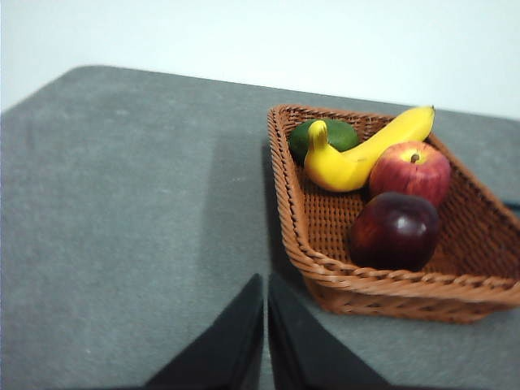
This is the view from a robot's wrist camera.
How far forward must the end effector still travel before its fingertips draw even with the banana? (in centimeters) 23.0cm
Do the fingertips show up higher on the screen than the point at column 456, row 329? Yes
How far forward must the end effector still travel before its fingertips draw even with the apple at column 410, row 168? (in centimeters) 20.8cm
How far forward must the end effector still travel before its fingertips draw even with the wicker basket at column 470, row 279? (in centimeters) 8.6cm
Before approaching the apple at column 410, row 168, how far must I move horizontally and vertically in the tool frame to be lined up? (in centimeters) Right: 12.6cm; down: 2.1cm
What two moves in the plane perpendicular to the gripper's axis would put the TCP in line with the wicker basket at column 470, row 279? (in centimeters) Right: 12.1cm; down: 5.4cm
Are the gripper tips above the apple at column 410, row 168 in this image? No
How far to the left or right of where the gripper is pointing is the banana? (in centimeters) Right: 6.6cm
